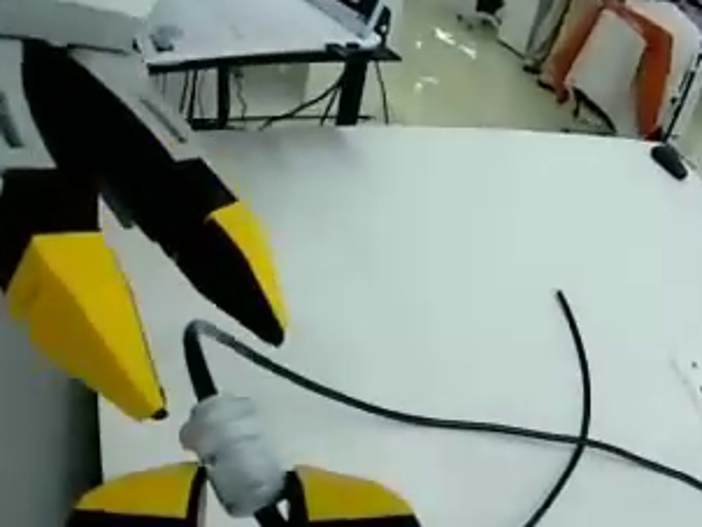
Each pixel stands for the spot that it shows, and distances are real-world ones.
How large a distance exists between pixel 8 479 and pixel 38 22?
25.6cm

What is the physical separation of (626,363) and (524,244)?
18.4 cm

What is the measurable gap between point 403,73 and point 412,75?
58 mm

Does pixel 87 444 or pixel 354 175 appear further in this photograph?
pixel 354 175

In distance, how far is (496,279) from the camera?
0.496m

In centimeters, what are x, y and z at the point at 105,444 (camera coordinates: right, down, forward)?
(-16.3, 12.7, 28.9)

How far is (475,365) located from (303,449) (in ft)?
0.557

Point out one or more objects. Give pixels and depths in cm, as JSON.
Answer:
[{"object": "gland", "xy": [235, 453], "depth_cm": 11.2}]

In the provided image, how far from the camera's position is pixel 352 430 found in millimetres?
343

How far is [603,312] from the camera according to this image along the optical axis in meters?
0.499

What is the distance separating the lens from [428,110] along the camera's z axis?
2.476m

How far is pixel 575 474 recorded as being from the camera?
34.9cm

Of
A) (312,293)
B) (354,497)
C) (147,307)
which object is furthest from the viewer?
(312,293)

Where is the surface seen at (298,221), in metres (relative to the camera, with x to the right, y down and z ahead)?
(-0.053, -0.043, 0.497)

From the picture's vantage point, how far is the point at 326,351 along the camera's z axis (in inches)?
15.33

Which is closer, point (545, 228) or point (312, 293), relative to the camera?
point (312, 293)

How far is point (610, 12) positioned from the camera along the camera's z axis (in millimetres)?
2051

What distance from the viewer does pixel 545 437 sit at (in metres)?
0.368
